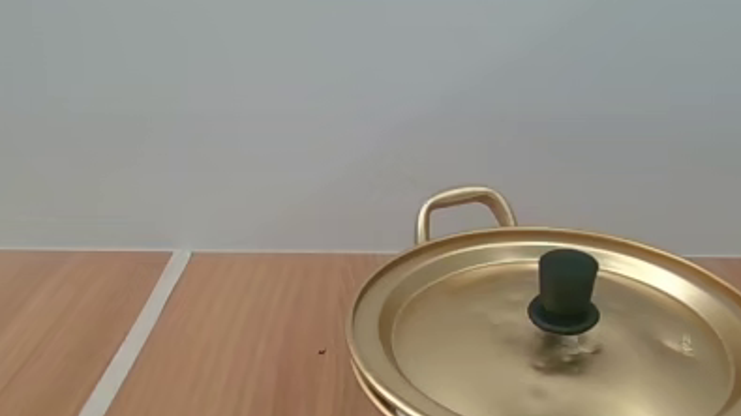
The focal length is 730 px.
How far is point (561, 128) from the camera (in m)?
0.456
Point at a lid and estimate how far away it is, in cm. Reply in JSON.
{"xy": [584, 351], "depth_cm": 27.2}
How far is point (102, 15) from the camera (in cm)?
41.4
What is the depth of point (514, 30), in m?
0.425
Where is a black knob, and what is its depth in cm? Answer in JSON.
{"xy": [563, 312], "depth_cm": 27.9}
